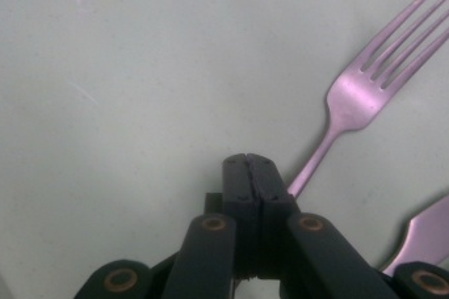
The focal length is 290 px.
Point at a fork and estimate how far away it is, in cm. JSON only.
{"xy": [374, 76], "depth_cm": 12.6}
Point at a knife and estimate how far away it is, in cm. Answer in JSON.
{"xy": [447, 224], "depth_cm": 12.1}
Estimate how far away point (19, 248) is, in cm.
10.1
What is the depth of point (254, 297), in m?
0.11
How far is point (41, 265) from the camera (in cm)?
10.2
